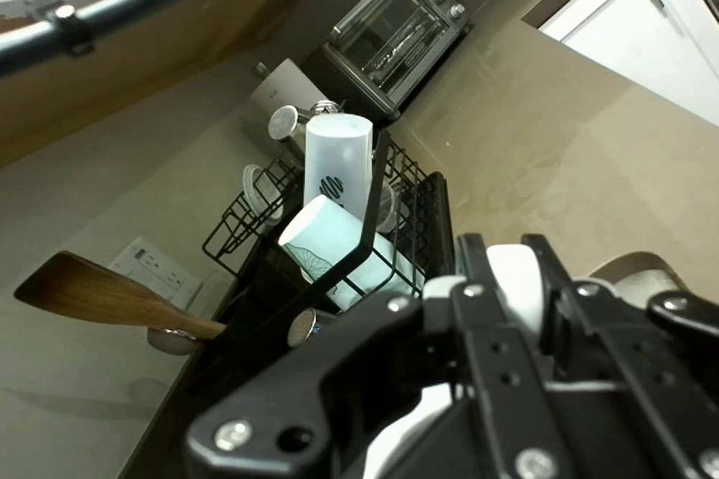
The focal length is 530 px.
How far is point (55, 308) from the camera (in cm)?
47.6
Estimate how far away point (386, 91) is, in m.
1.389
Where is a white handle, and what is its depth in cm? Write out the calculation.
Pixel: (517, 275)
Edge pixels: (507, 244), (539, 334)
Size in pixels = √((539 − 507)² + (334 − 244)²) = 96 px
True size ≈ 2.8 cm
Depth = focal length × true size / size in pixels = 530 × 2.8 / 96 = 15.5 cm
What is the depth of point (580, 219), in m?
0.455
